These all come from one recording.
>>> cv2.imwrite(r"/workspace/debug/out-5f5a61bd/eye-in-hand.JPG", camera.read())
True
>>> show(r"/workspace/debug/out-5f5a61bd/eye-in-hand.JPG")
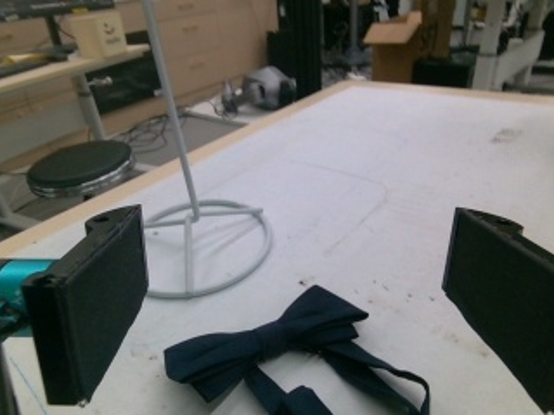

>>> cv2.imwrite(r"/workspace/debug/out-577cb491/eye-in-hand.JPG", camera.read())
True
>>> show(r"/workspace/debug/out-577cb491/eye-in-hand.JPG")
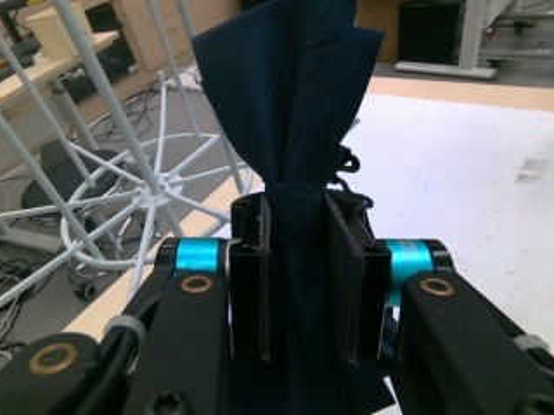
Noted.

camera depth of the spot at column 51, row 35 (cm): 124.6
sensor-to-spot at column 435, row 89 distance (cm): 65.4
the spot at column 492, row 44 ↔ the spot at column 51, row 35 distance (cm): 220.2
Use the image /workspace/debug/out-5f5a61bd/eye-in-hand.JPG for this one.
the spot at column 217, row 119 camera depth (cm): 257.9
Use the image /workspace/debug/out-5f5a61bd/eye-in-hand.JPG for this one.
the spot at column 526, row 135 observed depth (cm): 46.4
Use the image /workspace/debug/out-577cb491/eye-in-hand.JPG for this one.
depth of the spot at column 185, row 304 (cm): 6.4
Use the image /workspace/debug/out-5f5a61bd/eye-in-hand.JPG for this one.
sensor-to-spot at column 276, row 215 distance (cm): 36.3
